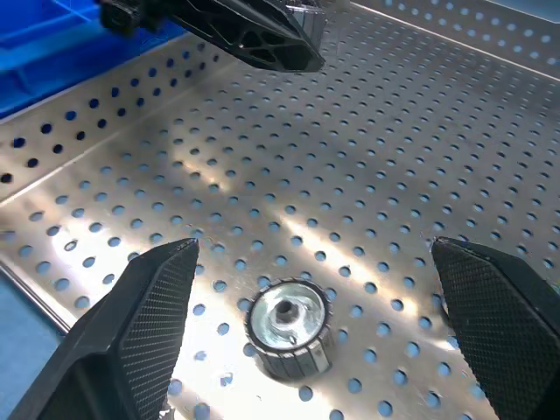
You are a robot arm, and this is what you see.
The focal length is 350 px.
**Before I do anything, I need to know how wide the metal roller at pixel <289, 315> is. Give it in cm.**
3.7 centimetres

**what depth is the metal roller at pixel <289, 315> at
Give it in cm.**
15.5 centimetres

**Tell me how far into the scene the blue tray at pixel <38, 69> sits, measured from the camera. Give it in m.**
0.218 metres

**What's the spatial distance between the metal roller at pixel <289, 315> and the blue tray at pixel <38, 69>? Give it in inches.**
8.6 inches

